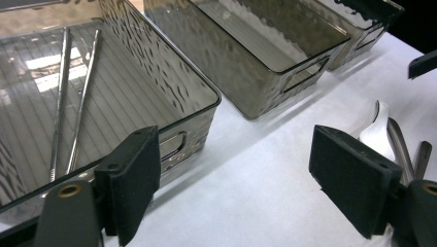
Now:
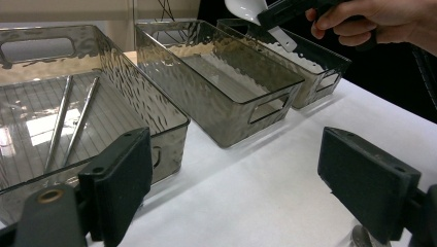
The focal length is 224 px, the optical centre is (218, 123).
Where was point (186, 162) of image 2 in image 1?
[209, 137]
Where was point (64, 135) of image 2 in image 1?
[70, 106]
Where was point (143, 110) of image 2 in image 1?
[158, 75]
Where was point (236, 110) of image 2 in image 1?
[272, 81]
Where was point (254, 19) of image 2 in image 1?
out of view
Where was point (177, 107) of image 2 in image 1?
[204, 79]
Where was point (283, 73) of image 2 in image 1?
[323, 28]
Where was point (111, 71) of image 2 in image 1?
[115, 22]
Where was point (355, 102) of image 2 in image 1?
[395, 61]
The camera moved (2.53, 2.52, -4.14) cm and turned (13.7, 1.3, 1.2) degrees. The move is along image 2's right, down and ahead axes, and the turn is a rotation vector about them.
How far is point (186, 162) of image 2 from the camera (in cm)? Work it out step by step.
Match in image 1: (209, 137)
Lens distortion: small
Without the rotation = (209, 137) rotated by (-13.7, -1.3, -1.2) degrees = (204, 193)
Disparity in y = 193 - 162 = 31 px
Pixels from centre = 193 - 123 = 70 px
Depth = (focal length · move down - pixels from centre · move ahead) / disparity = (224 · 2.52 - 70 · (-4.14)) / 31 = (564.48 - (-289.8)) / 31 = 854.28 / 31 = 27.6 cm
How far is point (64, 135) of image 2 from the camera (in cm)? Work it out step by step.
Match in image 1: (70, 106)
Lens distortion: small
Without the rotation = (70, 106) rotated by (-13.7, -1.3, -1.2) degrees = (61, 163)
Disparity in y = 163 - 135 = 28 px
Pixels from centre = 163 - 123 = 40 px
Depth = (focal length · move down - pixels from centre · move ahead) / disparity = (224 · 2.52 - 40 · (-4.14)) / 28 = (564.48 - (-165.6)) / 28 = 730.08 / 28 = 26.1 cm
